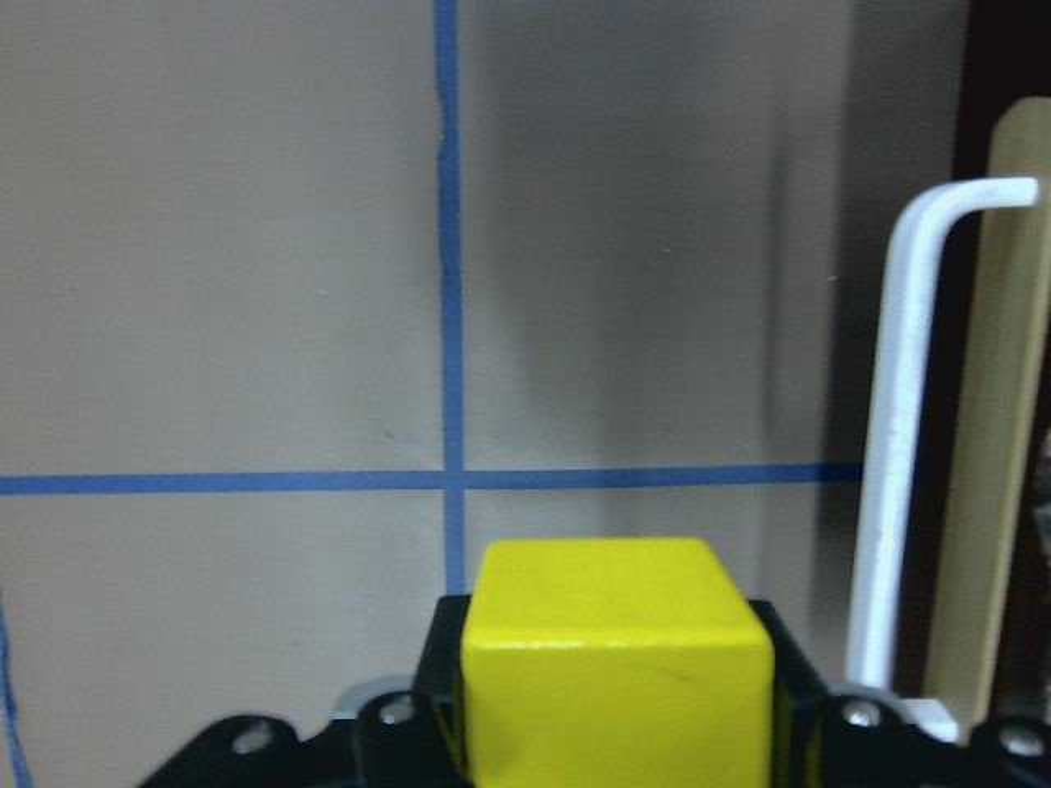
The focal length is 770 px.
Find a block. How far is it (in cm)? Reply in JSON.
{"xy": [618, 657], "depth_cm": 12.5}
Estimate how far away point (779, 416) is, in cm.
38.5
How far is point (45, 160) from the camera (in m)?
0.346
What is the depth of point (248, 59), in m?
0.339
